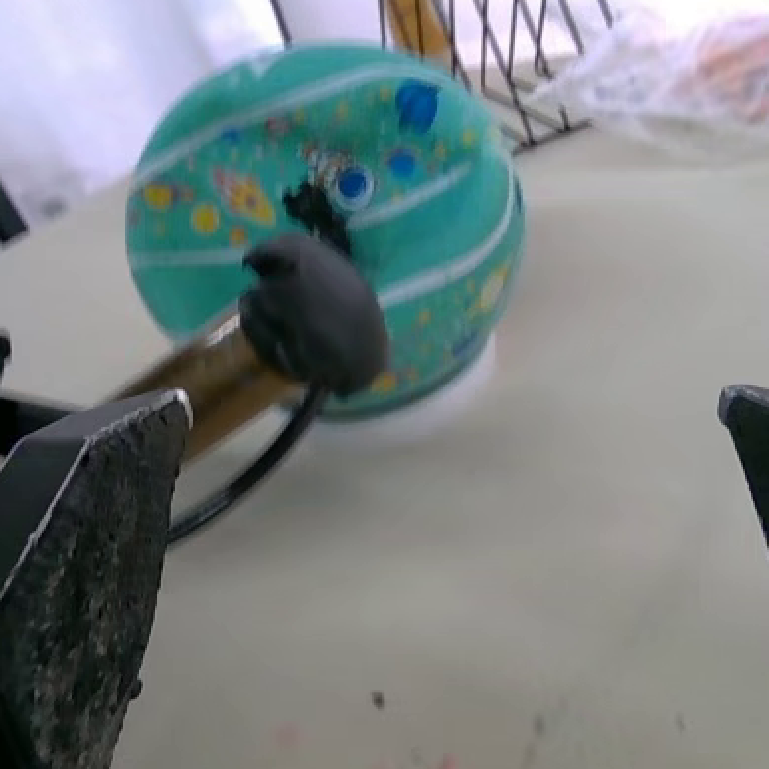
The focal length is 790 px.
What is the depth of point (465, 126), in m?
0.314
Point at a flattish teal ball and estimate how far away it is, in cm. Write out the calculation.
Location: (372, 124)
Opposite edges: (158, 127), (503, 303)
Apparent span = √((503 − 158)² + (303 − 127)²) = 387 px
Physical span ≈ 17.8 cm
Depth = focal length × physical span / apparent span = 790 × 17.8 / 387 = 36.3 cm
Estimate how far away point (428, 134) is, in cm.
32.2
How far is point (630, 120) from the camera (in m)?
0.521
